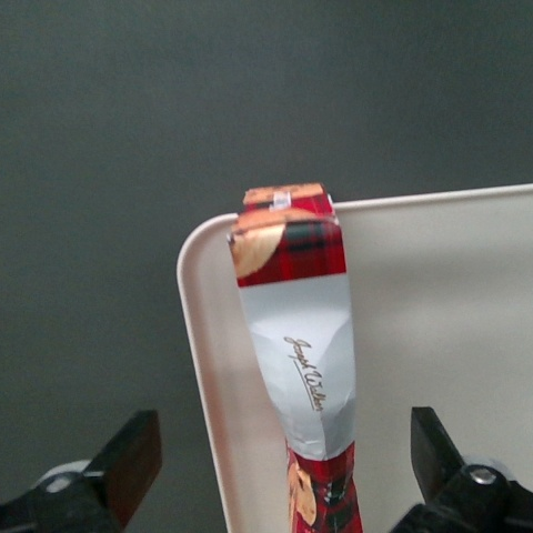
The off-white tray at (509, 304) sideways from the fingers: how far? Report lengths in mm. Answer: right: 131 millimetres
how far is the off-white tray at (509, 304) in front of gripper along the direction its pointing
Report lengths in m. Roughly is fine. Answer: 0.10 metres
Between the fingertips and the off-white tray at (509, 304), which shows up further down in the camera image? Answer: the fingertips
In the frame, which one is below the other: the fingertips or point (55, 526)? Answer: point (55, 526)
